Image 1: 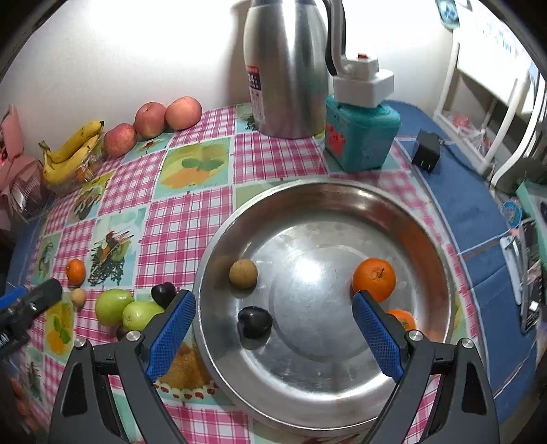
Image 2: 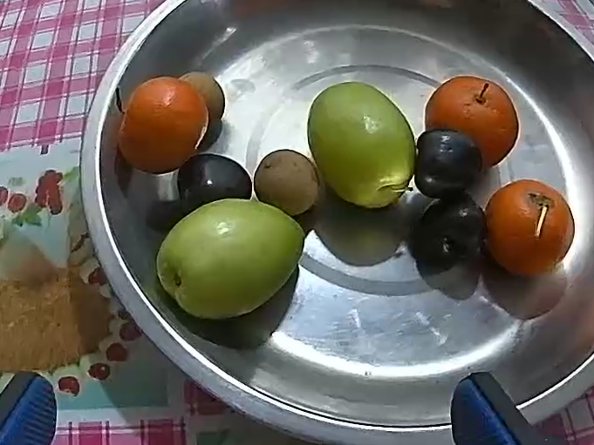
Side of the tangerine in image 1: right.
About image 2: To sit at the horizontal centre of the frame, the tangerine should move right.
